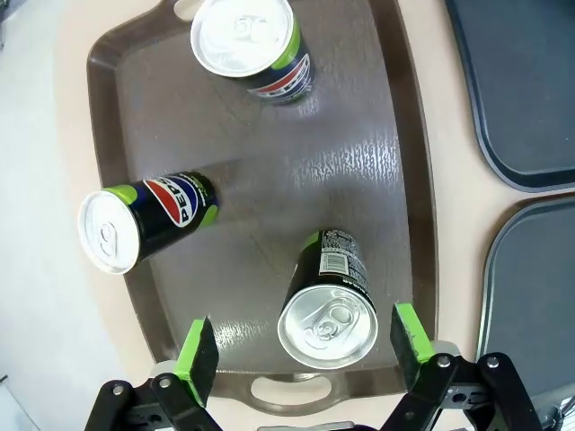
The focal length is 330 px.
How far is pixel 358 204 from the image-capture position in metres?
0.261

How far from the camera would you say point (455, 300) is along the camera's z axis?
26.5 cm

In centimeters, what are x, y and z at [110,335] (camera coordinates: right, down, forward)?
(-23.1, 15.1, 36.3)

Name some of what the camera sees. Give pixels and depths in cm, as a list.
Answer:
- slim black silver-topped can [328, 309]: 15.9 cm

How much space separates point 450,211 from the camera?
0.250m

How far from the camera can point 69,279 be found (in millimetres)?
357

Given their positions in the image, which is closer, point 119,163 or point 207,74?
point 207,74

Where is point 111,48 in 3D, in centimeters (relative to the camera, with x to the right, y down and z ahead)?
(-17.3, -17.0, 25.7)

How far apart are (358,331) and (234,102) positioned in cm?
20.3

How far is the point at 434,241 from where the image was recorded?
238 millimetres

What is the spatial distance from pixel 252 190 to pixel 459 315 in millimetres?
223

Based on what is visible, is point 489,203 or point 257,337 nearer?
point 489,203

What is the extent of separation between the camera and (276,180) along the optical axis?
26.9 centimetres

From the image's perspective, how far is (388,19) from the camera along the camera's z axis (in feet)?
0.719

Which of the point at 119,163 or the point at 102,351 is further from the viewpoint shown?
the point at 102,351

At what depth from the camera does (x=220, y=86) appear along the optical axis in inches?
10.18

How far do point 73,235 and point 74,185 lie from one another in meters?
0.064

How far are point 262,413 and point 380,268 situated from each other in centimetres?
22.4
